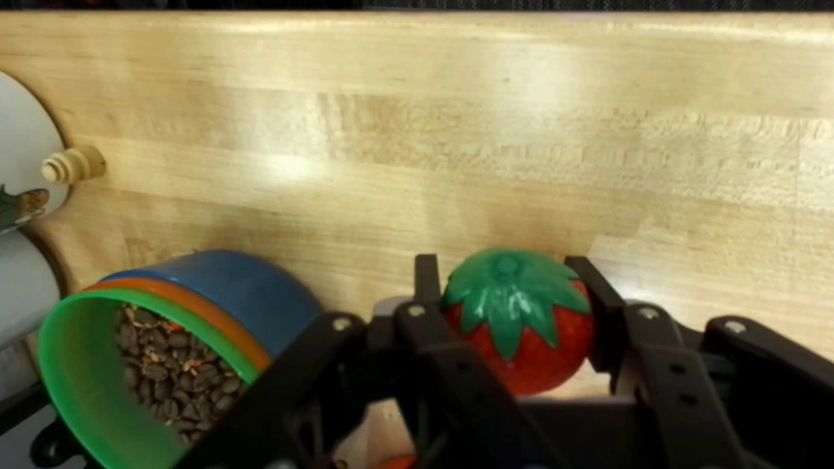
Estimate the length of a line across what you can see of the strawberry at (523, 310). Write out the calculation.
Real span ≈ 4.4 cm
Edge pixels: (473, 255), (577, 370)
Span in the image = √((577 - 473)² + (370 - 255)²) = 155 px
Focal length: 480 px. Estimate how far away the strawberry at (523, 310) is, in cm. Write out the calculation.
Depth = focal length × real span / span in the image = 480 × 4.4 / 155 = 13.6 cm
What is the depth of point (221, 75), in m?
0.193
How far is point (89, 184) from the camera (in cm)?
24.3
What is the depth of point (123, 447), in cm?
22.6
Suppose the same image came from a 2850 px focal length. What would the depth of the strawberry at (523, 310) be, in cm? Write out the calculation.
Depth = focal length × real span / span in the image = 2850 × 4.4 / 155 = 80.9 cm
